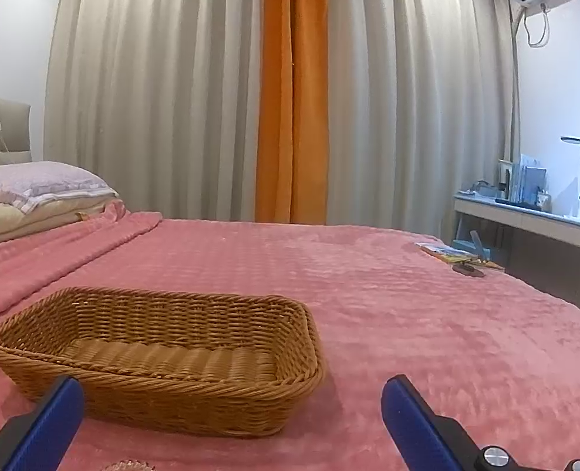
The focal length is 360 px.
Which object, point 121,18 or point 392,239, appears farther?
point 121,18

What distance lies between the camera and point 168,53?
185.2cm

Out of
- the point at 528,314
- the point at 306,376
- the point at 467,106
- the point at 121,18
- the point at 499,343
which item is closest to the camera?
the point at 306,376

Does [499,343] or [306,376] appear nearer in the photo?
[306,376]

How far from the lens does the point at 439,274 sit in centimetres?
80.6

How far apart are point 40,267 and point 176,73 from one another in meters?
1.65

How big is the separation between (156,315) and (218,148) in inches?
68.17

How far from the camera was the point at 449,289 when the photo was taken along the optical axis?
684 millimetres

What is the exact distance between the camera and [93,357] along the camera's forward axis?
314 millimetres

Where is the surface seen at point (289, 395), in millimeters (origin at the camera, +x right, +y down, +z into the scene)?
(2, 98, 209)

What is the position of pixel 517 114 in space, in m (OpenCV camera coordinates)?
(1.585, -0.869, 2.041)

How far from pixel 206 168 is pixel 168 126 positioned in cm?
33.6

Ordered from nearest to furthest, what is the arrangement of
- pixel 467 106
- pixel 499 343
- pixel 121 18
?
pixel 499 343 → pixel 121 18 → pixel 467 106

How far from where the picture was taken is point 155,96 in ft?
6.29

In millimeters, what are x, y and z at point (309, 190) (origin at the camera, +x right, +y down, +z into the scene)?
(115, -259, 2070)

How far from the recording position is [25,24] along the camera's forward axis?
56.59 inches

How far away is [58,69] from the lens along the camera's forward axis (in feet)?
5.98

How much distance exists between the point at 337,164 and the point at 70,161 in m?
1.62

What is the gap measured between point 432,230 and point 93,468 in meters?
2.24

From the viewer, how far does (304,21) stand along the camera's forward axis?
1912 mm

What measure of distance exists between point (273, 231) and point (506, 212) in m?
1.21

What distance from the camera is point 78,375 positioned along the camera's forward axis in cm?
19.7

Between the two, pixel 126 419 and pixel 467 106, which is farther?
pixel 467 106
